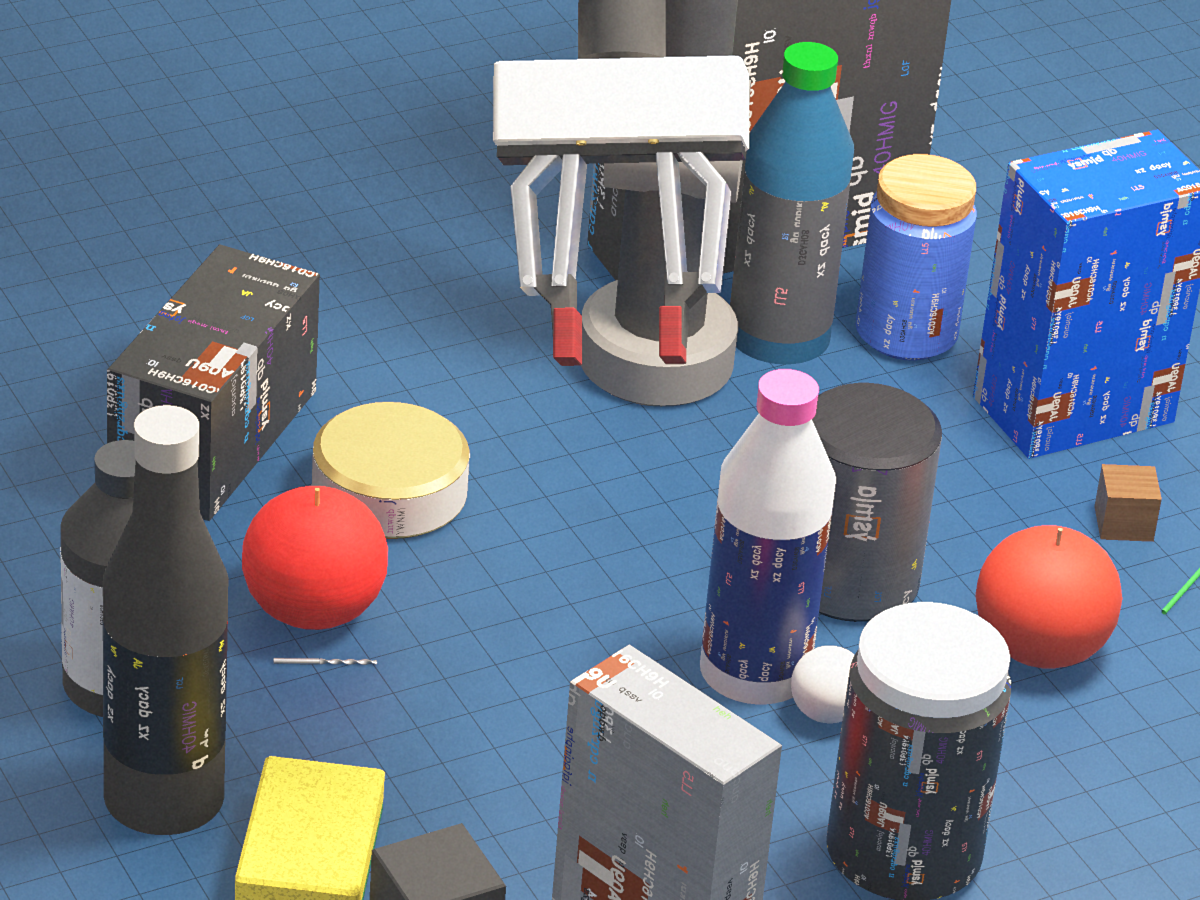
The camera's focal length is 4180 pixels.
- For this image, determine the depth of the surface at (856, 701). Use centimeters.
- 201cm.
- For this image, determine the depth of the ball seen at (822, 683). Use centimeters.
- 214cm.
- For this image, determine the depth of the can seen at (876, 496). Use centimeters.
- 217cm.
